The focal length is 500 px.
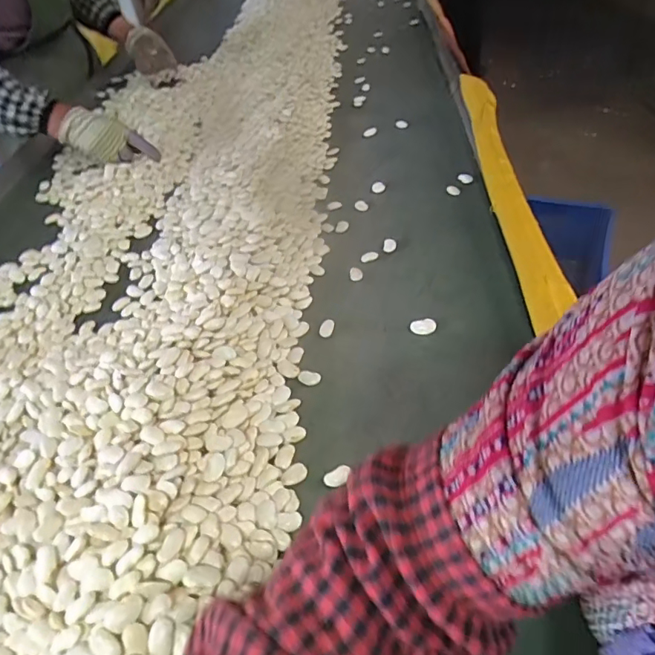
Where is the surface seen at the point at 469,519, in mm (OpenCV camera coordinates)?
(63, 86, 222)

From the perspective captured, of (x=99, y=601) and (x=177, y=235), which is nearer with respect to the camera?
(x=99, y=601)

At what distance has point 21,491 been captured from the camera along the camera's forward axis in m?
0.437

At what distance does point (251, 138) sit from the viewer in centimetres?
88.9

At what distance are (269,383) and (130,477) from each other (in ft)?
0.521

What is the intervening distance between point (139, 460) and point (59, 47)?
3.376 ft

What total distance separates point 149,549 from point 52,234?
62.4 cm

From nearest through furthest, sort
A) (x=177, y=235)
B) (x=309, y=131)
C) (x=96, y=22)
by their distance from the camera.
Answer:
1. (x=177, y=235)
2. (x=309, y=131)
3. (x=96, y=22)

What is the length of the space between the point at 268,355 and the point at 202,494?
0.565ft

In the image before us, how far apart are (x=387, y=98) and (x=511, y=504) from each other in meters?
1.013

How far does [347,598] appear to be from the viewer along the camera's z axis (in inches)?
9.19

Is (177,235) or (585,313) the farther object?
(177,235)

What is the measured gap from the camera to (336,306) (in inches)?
23.57

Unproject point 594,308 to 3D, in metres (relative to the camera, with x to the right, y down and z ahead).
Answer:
(0.106, -0.007, 0.197)

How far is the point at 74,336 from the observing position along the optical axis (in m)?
0.606

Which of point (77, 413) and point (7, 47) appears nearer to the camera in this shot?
point (77, 413)

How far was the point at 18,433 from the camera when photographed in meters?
0.493

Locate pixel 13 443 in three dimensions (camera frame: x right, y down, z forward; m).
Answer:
(-0.307, 0.114, 0.486)

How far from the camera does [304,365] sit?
21.13 inches

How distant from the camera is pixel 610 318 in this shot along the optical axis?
183mm

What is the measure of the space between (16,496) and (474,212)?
62.5 centimetres

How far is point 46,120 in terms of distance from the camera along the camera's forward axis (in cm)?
87.6

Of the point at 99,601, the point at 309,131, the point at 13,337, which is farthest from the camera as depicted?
the point at 309,131
